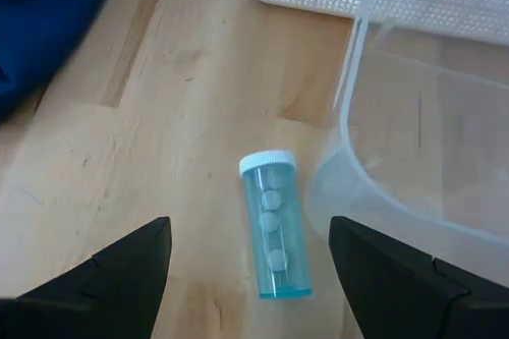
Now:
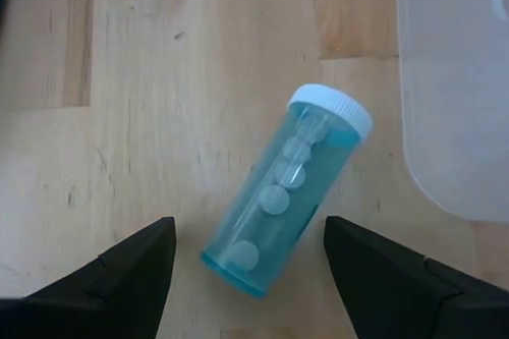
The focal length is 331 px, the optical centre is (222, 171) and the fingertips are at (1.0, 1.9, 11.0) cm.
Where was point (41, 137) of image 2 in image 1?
[80, 120]
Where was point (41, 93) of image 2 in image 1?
[89, 92]
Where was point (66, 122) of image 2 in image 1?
[99, 114]
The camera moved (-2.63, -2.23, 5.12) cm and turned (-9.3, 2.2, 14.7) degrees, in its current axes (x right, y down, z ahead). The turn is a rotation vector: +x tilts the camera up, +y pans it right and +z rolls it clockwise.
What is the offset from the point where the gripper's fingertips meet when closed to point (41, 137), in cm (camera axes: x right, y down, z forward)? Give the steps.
Same point in image 1: (80, 120)
Lens distortion: small
Corrected for the turn = (80, 120) rotated by (9.3, -2.2, -14.7) degrees = (44, 104)
Shift in y = 104 − 137 = -33 px
Pixels from centre = 104 − 171 = -67 px
Depth = (focal length × move down − pixels from centre × move ahead) ÷ shift = (331 × (-2.23) − (-67) × 5.12) ÷ (-33) = (-738.13 − (-343.04)) ÷ (-33) = -395.09 ÷ (-33) = 12.0 cm
Right of the camera = (x − centre x) × depth ÷ focal length = (41 − 222) × 12.0 ÷ 331 = -6.6 cm
Down from the camera = (y − centre y) × depth ÷ focal length = (137 − 171) × 12.0 ÷ 331 = -1.2 cm
From the fingertips = (right, down, depth) − fingertips = (-6.6, -1.2, 12.0) − (1.0, 1.9, 11.0) = (-7.6, -3.1, 1.0) cm
Would closing now pinch that exact spot? no
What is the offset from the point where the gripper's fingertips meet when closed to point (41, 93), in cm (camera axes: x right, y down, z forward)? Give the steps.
Same point in image 1: (89, 92)
Lens distortion: small, but the shift is too small to rely on once the turn is undone
Estimated depth ≈ 12.3 cm
Right of the camera = (x − centre x) × depth ÷ focal length = (41 − 222) × 12.3 ÷ 331 = -6.7 cm
Down from the camera = (y − centre y) × depth ÷ focal length = (93 − 171) × 12.3 ÷ 331 = -2.9 cm
From the fingertips = (right, down, depth) − fingertips = (-6.7, -2.9, 12.3) − (1.0, 1.9, 11.0) = (-7.7, -4.8, 1.3) cm
Would closing now pinch that exact spot? no
